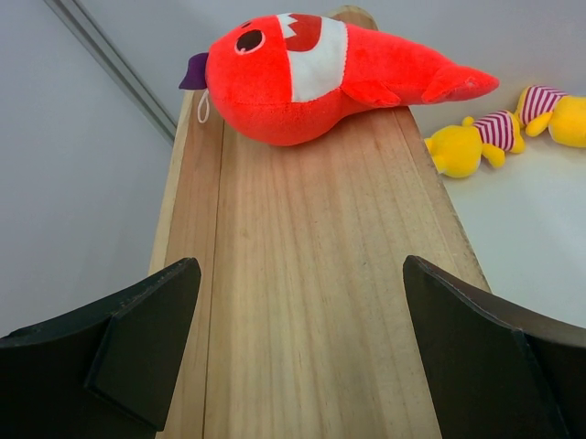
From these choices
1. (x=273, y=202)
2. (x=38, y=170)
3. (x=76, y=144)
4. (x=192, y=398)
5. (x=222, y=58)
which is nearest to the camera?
(x=192, y=398)

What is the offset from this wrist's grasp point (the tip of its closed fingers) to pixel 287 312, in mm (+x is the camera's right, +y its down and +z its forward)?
(-8, 43, 92)

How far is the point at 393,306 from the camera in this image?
0.716 ft

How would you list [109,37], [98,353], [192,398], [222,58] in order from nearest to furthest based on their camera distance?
1. [98,353]
2. [192,398]
3. [222,58]
4. [109,37]

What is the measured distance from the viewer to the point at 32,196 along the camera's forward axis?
0.396 m

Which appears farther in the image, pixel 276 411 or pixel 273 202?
pixel 273 202

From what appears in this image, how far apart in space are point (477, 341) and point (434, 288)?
29 millimetres

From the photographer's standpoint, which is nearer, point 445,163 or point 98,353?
point 98,353

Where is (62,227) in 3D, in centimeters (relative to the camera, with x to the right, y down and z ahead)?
(-27.9, 0.9, 42.1)

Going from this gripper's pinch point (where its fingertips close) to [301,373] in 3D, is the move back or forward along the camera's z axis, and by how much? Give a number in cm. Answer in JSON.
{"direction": "forward", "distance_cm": 6.5}

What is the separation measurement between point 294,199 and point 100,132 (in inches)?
15.41

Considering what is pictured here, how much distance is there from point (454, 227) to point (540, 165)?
0.610 m

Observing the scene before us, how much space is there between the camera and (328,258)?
0.254 meters

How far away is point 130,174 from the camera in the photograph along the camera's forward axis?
1.859 feet

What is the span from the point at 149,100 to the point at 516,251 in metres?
0.713

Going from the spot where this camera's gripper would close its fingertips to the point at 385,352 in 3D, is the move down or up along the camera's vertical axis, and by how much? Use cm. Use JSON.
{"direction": "down", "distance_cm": 5.7}

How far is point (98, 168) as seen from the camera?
50.6 centimetres

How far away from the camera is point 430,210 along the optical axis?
0.247 meters

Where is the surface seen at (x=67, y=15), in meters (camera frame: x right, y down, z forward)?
(-0.338, -0.301, 0.520)

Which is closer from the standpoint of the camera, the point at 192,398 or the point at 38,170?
the point at 192,398

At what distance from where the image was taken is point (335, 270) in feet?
0.808

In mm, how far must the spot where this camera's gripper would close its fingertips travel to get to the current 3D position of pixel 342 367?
93

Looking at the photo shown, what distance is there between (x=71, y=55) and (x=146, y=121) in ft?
0.509

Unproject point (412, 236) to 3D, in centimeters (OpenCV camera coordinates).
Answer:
(7.7, 1.1, 24.1)

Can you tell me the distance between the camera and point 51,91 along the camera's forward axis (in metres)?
0.467

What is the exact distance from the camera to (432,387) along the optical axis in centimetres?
11.8
